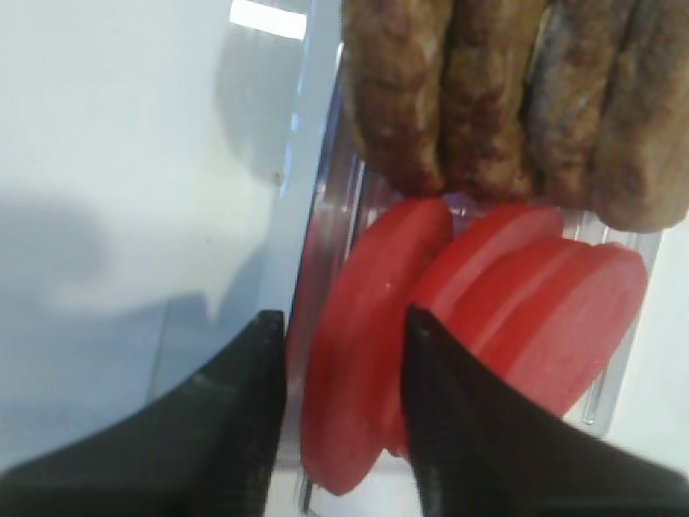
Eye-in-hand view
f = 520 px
> what depth is the tomato slice @ 366,324 at
Answer in mm. Digits only.
117
> Going by depth from the camera, is point 364,376 the nearer one relative to point 237,324?
Yes
> Identify whichever of point 23,115 and point 566,79 lies farther from the camera.
point 23,115
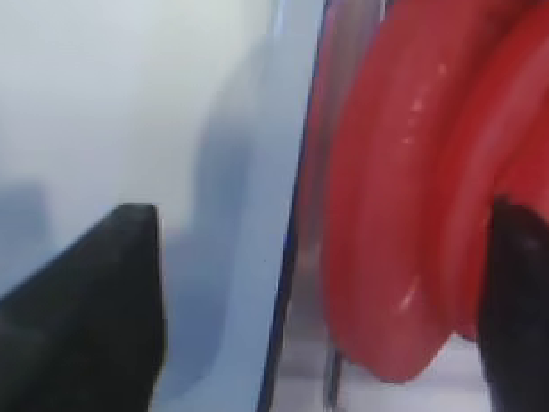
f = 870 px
> what depth is point 458,302 at
Answer in mm. Digits only.
155
> Going by depth from the camera, is point 451,65 the nearer one relative to point 325,129?
Yes
> Identify whichever of point 143,345 and point 519,184 lies farther from the camera.
point 519,184
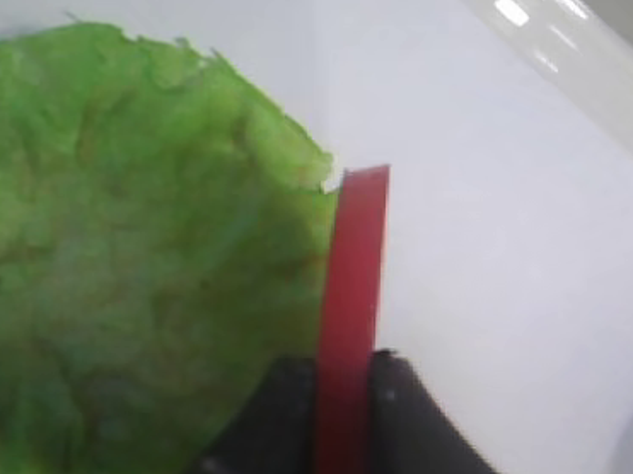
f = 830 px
> what depth is the lettuce @ 50,328 at
Answer in mm. Digits only.
182
> Going by depth from the camera, is point 133,428 the nearer one relative to the tomato slice @ 350,379?
No
